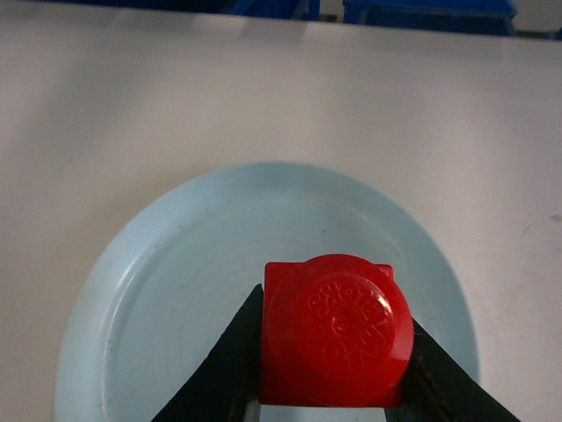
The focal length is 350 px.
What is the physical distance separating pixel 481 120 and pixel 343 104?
0.096 m

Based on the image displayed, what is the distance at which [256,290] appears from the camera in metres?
0.091

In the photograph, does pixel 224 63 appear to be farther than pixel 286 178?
Yes

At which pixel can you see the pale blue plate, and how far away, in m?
[176, 291], 0.185 m

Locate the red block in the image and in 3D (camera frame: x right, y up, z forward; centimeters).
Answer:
(334,330), at (0.9, -2.2, 6.9)

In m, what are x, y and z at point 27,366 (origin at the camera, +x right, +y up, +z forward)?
(-0.128, -0.073, 0.173)

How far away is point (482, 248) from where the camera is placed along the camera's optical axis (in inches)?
7.57

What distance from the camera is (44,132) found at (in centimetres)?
25.8

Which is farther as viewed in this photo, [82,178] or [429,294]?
[82,178]

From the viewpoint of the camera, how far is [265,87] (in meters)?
0.271

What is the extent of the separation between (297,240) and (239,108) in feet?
0.395

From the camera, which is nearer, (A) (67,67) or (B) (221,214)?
(B) (221,214)

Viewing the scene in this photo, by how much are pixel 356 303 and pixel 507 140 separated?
8.62 inches

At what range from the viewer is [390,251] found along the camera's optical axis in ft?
0.620

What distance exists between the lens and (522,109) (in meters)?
0.247

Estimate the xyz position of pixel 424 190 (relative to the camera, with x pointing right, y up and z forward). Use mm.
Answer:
(84, 17, 214)

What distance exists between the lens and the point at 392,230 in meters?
0.190

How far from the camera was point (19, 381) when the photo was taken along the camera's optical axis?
17.0cm

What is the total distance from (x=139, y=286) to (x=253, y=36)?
0.234 meters
